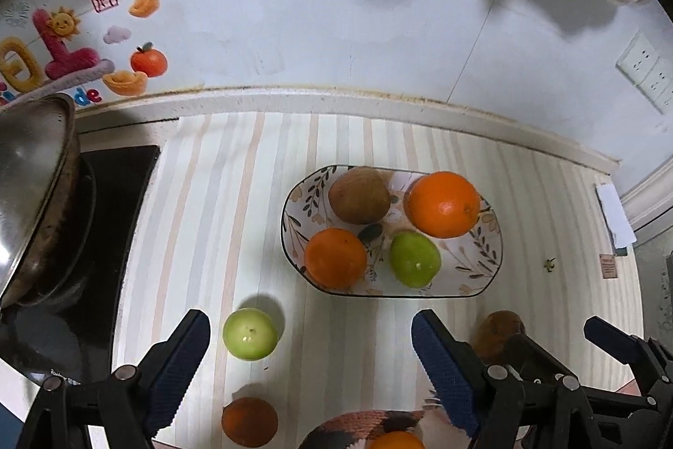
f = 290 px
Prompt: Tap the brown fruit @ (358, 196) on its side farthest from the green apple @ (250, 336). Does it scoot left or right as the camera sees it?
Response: left

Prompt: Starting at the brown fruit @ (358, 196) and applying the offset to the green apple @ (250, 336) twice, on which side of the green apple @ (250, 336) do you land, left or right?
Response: left

